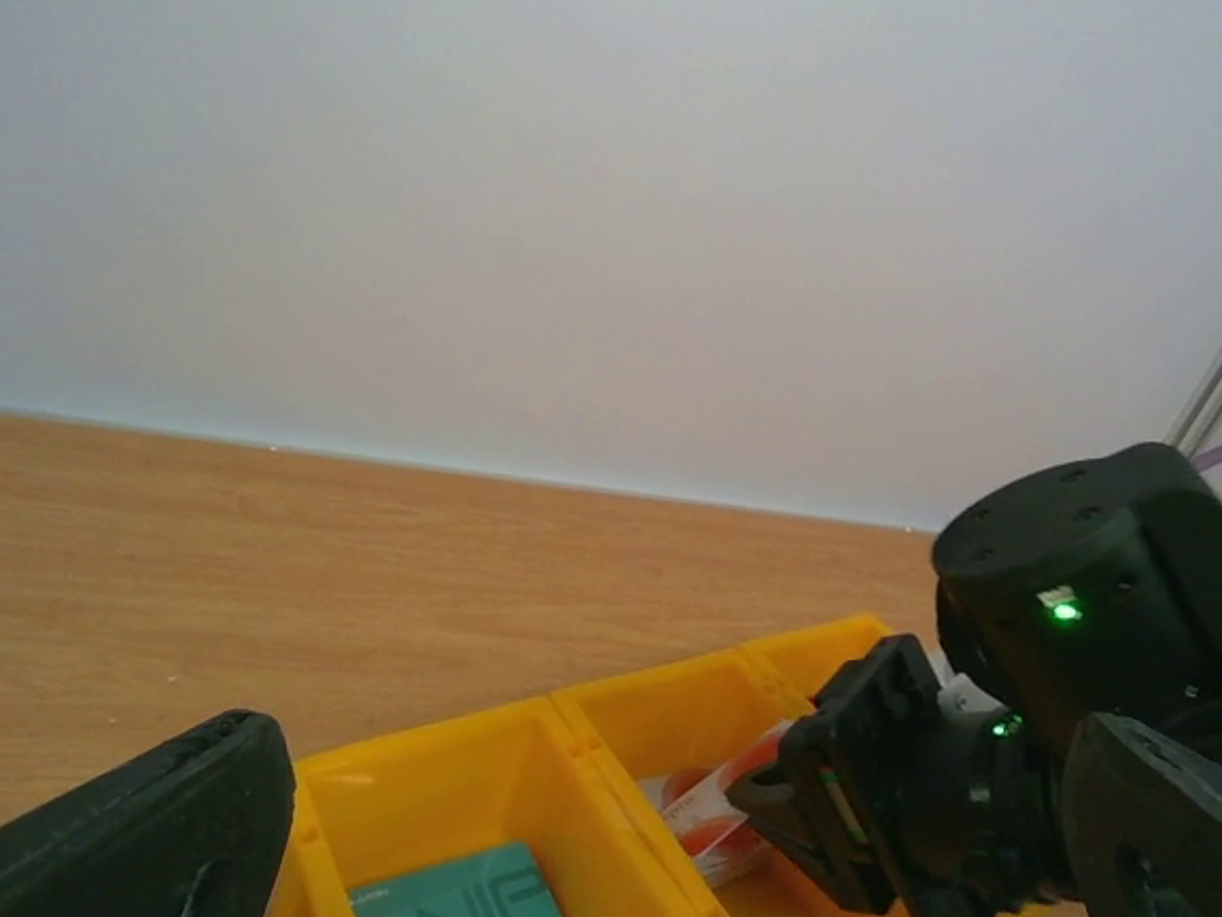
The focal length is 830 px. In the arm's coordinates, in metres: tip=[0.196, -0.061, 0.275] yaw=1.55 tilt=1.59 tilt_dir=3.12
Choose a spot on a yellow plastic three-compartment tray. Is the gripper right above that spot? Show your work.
Yellow plastic three-compartment tray: pixel (539, 771)
Going straight down, the gripper lands: below the picture
Error right in the picture ≈ 0.003 m
Error up in the picture ≈ 0.199 m
Picture right, in the arm's axes = (cos(yaw), sin(yaw)) = (cos(1.55), sin(1.55)) = (0.021, 1.000)
Picture up, in the arm's axes = (-sin(yaw), cos(yaw)) = (-1.000, 0.021)
Move = error right × picture right + error up × picture up = 0.003 × (0.021, 1.000) + 0.199 × (-1.000, 0.021) = (-0.199, 0.007) m
Goal = tip + move = (0.196, -0.061) + (-0.199, 0.007) = (-0.003, -0.054) m
Length of the move = √((-0.199)² + 0.007²) = 0.199 m
Lined up (within 0.02 m)? 0.199 ≥ 0.02, so no
